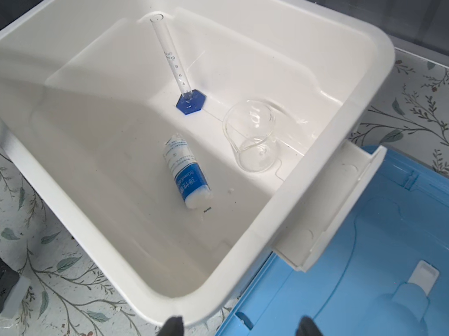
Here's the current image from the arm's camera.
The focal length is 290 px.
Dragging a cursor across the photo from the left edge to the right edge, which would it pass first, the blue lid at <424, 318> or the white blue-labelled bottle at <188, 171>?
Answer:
the white blue-labelled bottle
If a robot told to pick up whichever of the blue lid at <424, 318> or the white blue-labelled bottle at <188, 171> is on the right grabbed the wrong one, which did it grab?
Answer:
the white blue-labelled bottle
